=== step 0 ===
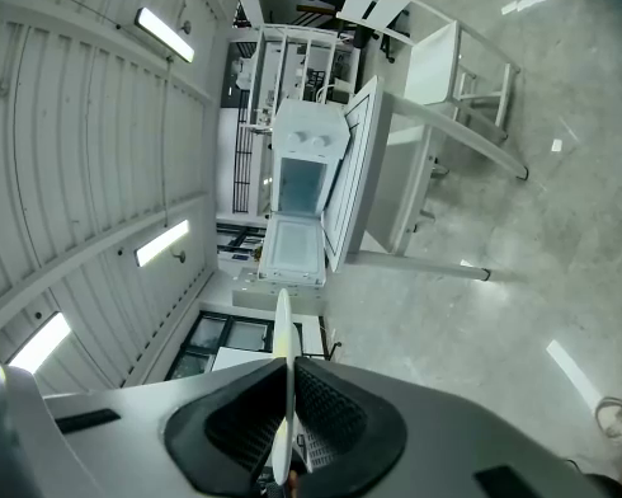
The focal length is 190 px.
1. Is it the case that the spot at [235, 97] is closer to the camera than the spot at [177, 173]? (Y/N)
N
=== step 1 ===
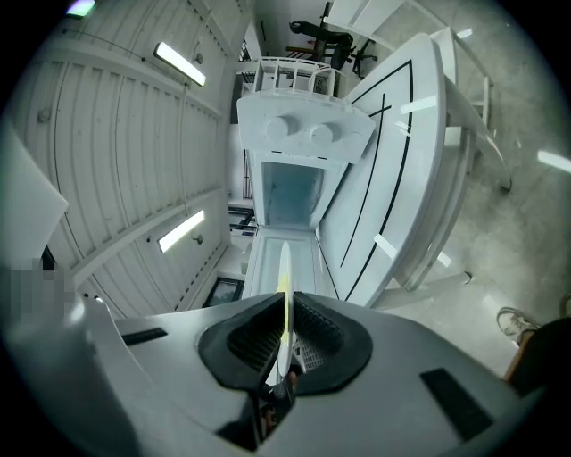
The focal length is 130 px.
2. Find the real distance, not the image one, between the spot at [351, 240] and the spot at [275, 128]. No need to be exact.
0.3 m
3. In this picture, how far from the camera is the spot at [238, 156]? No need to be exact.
3.6 m
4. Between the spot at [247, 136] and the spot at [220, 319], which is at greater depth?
the spot at [247, 136]
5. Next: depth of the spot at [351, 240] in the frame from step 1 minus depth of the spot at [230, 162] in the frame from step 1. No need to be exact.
-3.4 m
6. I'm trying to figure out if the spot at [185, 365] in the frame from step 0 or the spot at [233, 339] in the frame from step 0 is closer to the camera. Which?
the spot at [185, 365] in the frame from step 0
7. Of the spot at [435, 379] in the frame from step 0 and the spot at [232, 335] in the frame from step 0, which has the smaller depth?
the spot at [435, 379] in the frame from step 0
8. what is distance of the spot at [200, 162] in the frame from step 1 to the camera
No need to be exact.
2.6 m
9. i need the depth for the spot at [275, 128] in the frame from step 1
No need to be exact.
0.2 m
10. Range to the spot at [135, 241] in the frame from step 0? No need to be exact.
1.9 m
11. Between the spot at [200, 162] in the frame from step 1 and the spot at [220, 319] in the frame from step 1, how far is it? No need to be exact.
3.6 m
